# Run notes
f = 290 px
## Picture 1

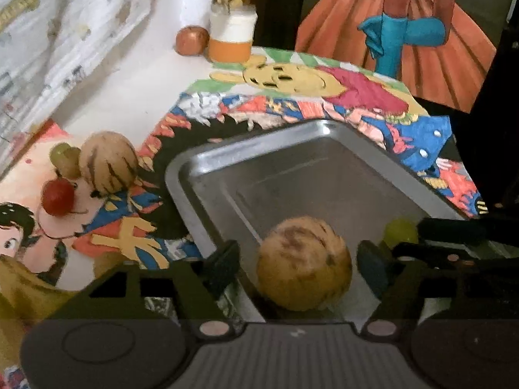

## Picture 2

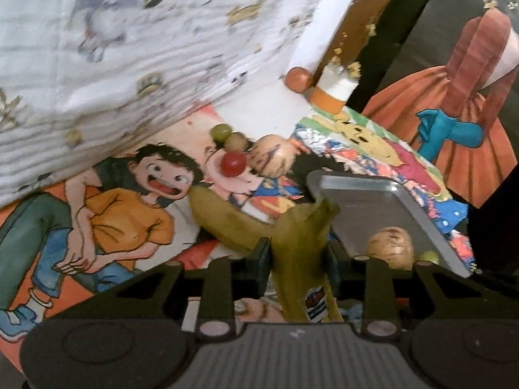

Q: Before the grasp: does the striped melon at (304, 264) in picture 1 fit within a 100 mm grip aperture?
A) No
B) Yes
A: B)
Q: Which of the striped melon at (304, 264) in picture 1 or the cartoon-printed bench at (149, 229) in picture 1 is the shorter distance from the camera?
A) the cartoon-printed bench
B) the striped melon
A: B)
